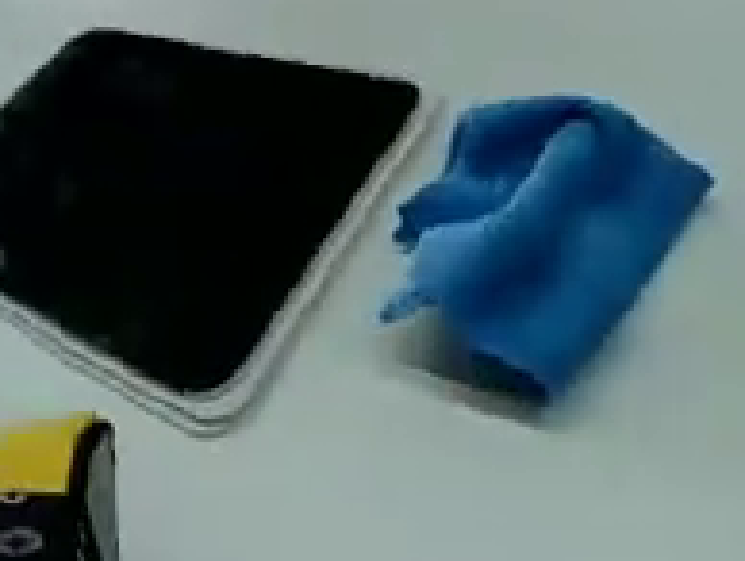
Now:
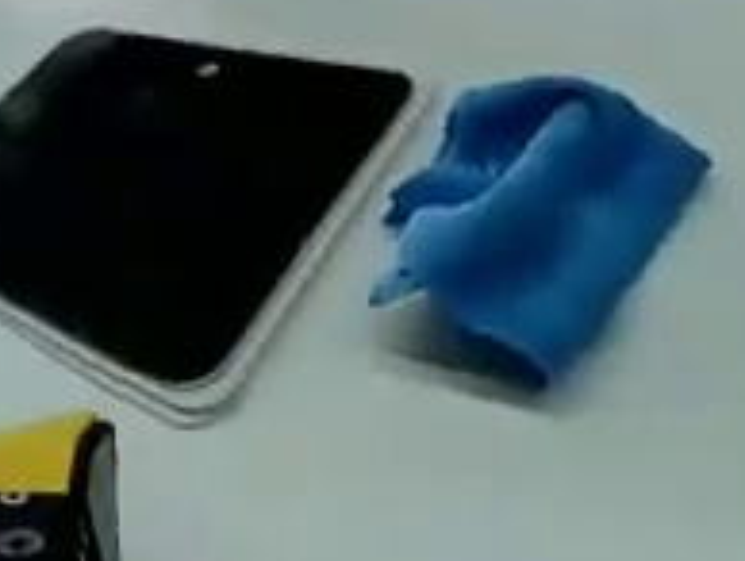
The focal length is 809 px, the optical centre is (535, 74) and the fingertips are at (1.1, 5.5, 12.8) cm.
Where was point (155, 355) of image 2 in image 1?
[170, 364]
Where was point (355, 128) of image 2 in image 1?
[363, 138]
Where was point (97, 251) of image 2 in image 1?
[111, 261]
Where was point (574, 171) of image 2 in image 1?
[578, 188]
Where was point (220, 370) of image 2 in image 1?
[235, 381]
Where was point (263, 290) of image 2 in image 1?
[275, 301]
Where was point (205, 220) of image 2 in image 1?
[217, 231]
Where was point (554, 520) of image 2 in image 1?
[560, 527]
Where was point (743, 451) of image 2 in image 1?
[739, 461]
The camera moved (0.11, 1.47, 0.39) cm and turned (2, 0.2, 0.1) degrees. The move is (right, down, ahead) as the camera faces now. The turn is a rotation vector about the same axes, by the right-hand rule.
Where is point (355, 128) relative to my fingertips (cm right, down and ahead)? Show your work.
Match in image 1: (363, 138)
Lens distortion: small
Without the rotation = (363, 138) rotated by (-2, -0.2, -0.1) degrees = (360, 167)
Disparity in y = 167 - 128 = 39 px
Pixels from centre = 167 - 74 = 93 px
Depth = (focal length · move down - pixels from centre · move ahead) / disparity = (809 · 1.47 - 93 · 0.39) / 39 = (1189.23 - 36.27) / 39 = 1152.96 / 39 = 29.6 cm
Right of the camera = (x - centre x) · depth / focal length = (355 - 535) · 29.6 / 809 = -6.6 cm
Down from the camera = (y - centre y) · depth / focal length = (128 - 74) · 29.6 / 809 = 2.0 cm
From the fingertips = (right, down, depth) - fingertips = (-6.6, 2.0, 29.6) - (1.1, 5.5, 12.8) = (-7.7, -3.5, 16.8) cm
Would closing now pinch that exact spot? no
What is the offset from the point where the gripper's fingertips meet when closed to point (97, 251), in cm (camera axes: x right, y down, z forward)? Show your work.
Match in image 1: (111, 261)
Lens distortion: significant, but it mostly cancels in the depth
Without the rotation = (111, 261) rotated by (-2, -0.2, -0.1) degrees = (104, 292)
Disparity in y = 292 - 251 = 41 px
Pixels from centre = 292 - 74 = 218 px
Depth = (focal length · move down - pixels from centre · move ahead) / disparity = (809 · 1.47 - 218 · 0.39) / 41 = (1189.23 - 85.02) / 41 = 1104.21 / 41 = 26.9 cm
Right of the camera ≈ -16.6 cm
Down from the camera ≈ 6.7 cm
From the fingertips = (right, down, depth) - fingertips = (-16.6, 6.7, 26.9) - (1.1, 5.5, 12.8) = (-17.7, 1.2, 14.1) cm
Would closing now pinch that exact spot? no
